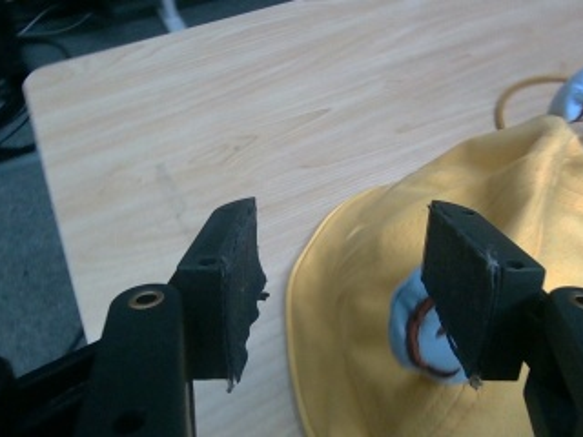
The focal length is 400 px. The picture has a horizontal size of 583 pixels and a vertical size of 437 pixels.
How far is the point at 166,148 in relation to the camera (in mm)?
331

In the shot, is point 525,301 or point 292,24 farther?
point 292,24

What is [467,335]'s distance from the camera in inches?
3.16

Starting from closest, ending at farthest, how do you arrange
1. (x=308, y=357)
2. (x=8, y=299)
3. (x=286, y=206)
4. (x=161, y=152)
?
(x=308, y=357)
(x=286, y=206)
(x=161, y=152)
(x=8, y=299)

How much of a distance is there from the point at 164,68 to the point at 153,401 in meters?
0.403

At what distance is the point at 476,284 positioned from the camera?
0.252 ft

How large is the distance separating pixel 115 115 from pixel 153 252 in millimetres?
156

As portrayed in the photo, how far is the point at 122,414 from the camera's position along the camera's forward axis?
0.161 ft

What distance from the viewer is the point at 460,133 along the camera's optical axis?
0.335m

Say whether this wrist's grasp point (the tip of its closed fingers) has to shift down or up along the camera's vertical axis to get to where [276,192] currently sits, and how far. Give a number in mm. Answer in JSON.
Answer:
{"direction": "up", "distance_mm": 28}

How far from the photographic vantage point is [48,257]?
987 mm

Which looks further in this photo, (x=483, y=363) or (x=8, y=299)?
(x=8, y=299)

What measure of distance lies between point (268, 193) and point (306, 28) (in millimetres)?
243

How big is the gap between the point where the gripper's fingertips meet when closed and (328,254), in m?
0.148

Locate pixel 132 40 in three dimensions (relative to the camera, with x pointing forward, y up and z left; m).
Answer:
(1.560, 0.693, 0.621)

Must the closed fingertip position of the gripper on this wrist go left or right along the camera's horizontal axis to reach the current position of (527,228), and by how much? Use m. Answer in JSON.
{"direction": "right", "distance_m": 0.069}

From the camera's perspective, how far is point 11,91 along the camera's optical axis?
133.1cm

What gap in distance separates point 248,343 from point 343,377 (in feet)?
0.193

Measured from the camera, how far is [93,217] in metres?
0.291

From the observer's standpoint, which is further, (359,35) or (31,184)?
(31,184)

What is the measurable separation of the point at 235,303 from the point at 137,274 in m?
0.202

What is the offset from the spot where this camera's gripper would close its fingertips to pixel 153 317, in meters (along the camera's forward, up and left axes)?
(-0.046, -0.009, 0.037)

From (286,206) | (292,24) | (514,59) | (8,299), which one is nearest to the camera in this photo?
(286,206)

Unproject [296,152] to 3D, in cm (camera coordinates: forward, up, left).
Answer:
(32.6, 5.5, -0.4)

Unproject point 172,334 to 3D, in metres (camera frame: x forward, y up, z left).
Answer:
(0.063, -0.018, 0.019)

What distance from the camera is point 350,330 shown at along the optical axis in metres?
0.178

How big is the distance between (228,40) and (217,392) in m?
0.357
